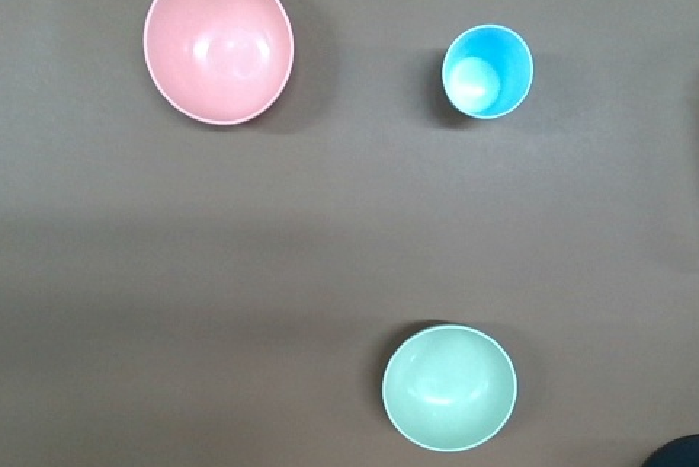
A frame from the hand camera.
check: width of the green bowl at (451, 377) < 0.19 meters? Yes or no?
yes
